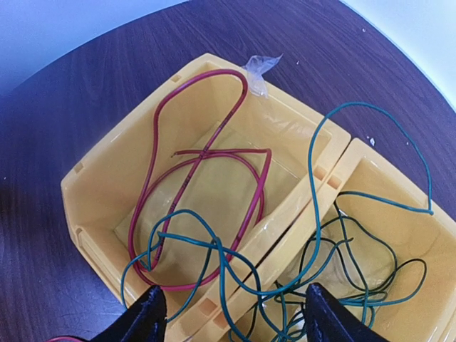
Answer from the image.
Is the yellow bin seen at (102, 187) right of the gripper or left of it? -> Left
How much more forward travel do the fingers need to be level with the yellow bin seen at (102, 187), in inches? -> 2.9 in
